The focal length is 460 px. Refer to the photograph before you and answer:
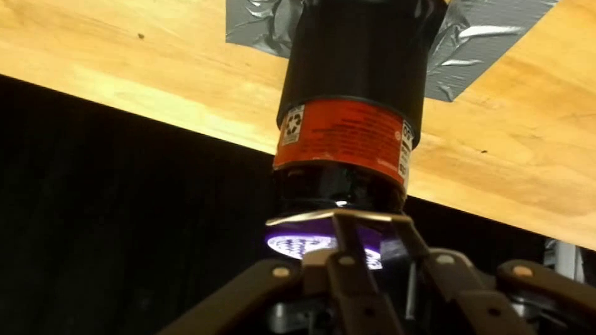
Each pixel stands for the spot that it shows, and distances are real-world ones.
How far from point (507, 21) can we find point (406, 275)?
165mm

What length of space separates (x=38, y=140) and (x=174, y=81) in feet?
1.153

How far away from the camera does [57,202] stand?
0.608 metres

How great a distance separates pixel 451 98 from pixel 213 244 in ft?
1.449

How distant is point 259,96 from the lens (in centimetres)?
37.7

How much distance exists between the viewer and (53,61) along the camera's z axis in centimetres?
38.1

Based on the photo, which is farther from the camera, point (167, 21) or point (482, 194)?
point (482, 194)

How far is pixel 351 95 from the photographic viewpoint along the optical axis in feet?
0.724

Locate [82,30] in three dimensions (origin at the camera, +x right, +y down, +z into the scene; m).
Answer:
(-0.155, -0.099, 0.330)

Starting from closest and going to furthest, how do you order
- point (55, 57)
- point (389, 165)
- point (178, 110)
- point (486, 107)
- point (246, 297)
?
point (246, 297) → point (389, 165) → point (486, 107) → point (55, 57) → point (178, 110)

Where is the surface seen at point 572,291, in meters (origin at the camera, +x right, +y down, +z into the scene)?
(0.066, 0.030, 0.112)

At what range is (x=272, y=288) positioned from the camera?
0.112m

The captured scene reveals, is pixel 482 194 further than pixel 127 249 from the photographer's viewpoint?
No

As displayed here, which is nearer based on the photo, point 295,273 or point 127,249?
point 295,273

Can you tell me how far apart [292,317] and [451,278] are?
0.042 m

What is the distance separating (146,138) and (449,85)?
19.30 inches

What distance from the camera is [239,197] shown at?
0.703 m

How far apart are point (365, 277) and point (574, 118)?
27.7cm

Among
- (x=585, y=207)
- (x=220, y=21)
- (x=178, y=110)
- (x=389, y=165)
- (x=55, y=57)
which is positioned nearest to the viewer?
(x=389, y=165)

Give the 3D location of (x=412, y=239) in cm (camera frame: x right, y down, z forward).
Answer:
(3.7, 2.3, 14.8)

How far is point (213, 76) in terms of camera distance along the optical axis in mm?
357

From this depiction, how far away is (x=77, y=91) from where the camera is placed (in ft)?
1.405

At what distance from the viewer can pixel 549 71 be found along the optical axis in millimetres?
280
